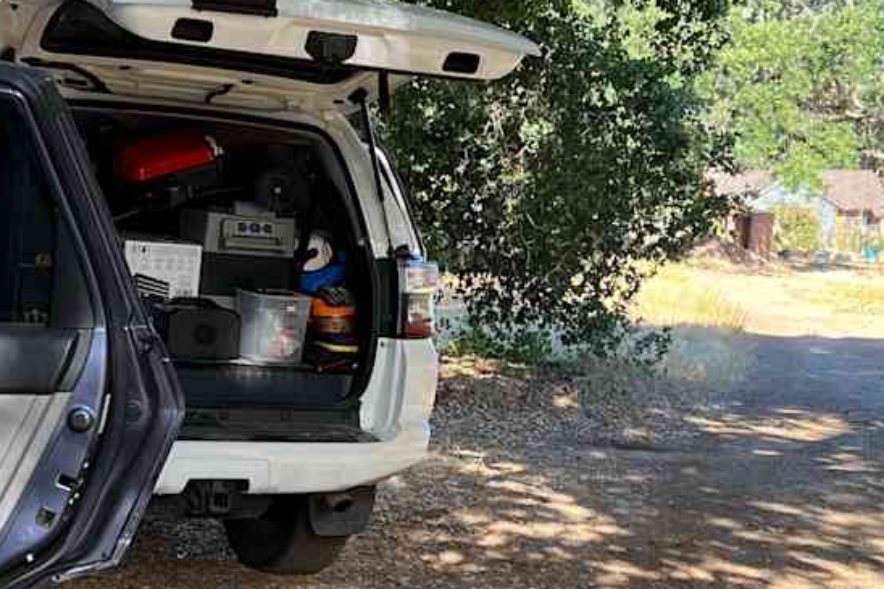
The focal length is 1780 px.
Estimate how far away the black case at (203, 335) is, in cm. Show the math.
Edge pixels: (157, 324), (240, 324)
Actual span ≈ 31.7 cm
Span in pixels = 240 - 157 = 83 px
Depth = focal length · actual span / span in pixels = 1780 · 31.7 / 83 = 679.8 cm
